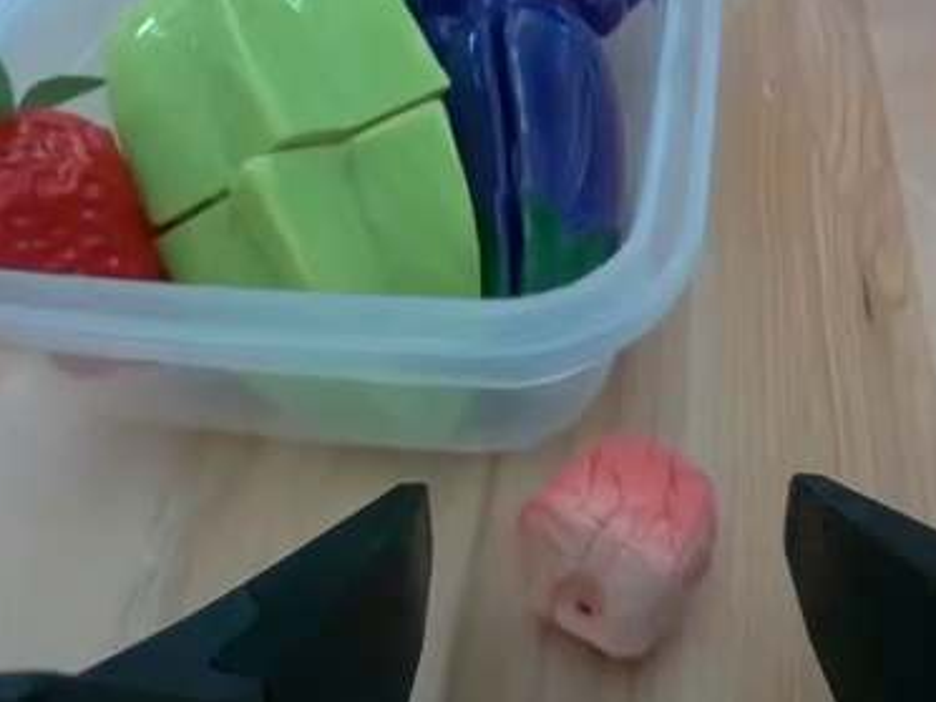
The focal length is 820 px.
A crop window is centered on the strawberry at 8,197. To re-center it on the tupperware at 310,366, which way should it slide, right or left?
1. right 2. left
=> 1
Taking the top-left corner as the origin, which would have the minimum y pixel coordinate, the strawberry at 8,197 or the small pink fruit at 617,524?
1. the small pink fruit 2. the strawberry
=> 2
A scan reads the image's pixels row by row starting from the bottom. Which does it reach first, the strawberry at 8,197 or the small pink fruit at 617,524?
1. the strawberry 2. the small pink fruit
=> 2
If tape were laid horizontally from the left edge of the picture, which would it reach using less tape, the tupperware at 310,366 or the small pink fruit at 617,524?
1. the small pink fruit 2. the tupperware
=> 2
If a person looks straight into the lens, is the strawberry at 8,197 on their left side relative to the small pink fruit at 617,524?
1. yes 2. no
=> 2
